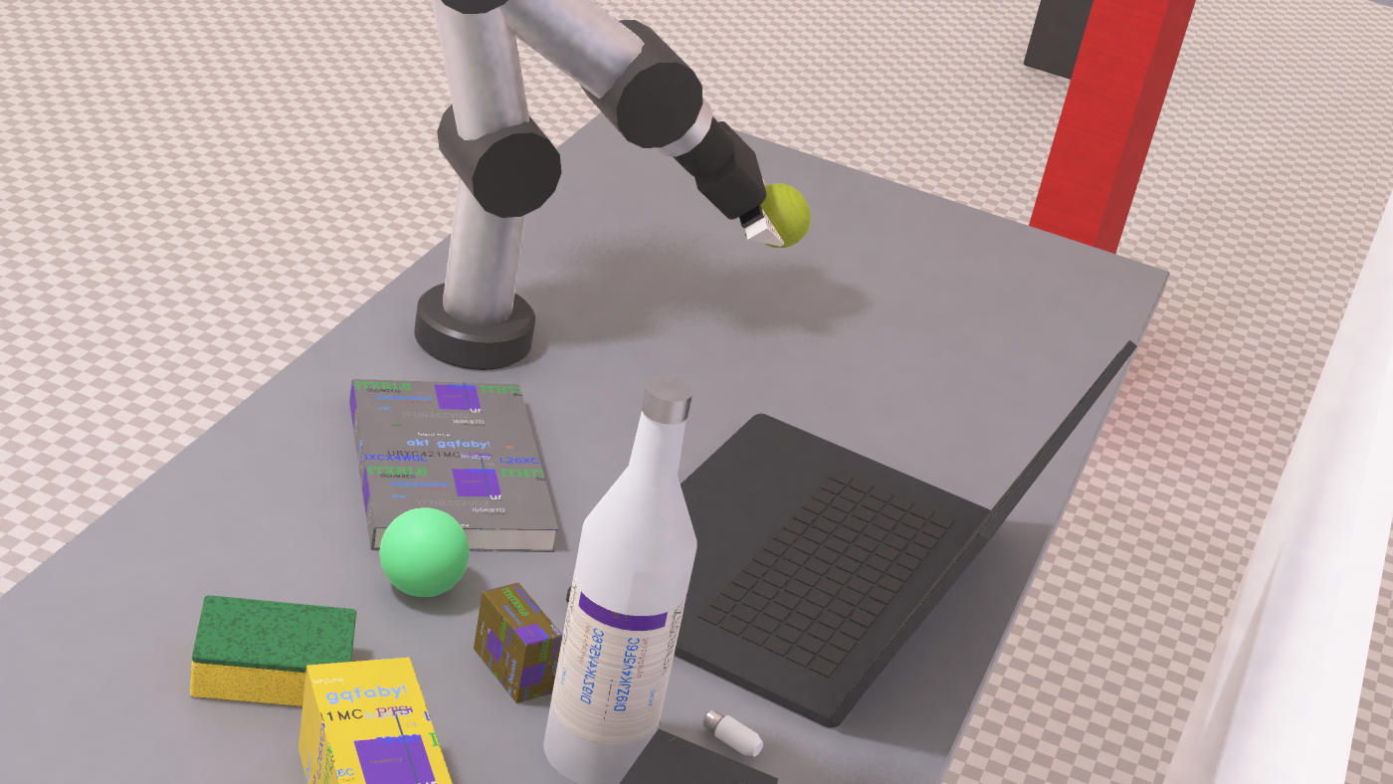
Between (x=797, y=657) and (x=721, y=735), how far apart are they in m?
0.113

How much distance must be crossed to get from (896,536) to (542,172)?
42.9 cm

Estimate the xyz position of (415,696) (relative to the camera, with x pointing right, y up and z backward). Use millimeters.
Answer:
(-183, -199, -1368)

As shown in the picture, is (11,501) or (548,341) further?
(11,501)

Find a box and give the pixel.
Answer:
(517, 642)

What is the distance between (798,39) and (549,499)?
3.066 meters

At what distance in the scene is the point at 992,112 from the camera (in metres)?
4.436

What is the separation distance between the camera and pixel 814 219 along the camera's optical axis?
2243 mm

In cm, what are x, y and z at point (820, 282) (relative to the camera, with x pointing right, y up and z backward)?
(12.5, 11.1, -212.3)

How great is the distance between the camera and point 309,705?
137.1 centimetres

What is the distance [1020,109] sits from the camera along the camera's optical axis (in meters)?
4.477

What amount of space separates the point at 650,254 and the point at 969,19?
2960 millimetres

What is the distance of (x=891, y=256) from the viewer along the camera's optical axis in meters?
2.200

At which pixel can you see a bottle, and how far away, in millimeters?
(625, 603), 1353 millimeters

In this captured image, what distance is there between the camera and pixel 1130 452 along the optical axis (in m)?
3.339

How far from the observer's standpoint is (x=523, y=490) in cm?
168.0

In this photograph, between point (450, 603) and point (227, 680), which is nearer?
point (227, 680)

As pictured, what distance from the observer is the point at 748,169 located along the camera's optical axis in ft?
6.231

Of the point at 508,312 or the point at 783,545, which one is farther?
the point at 508,312
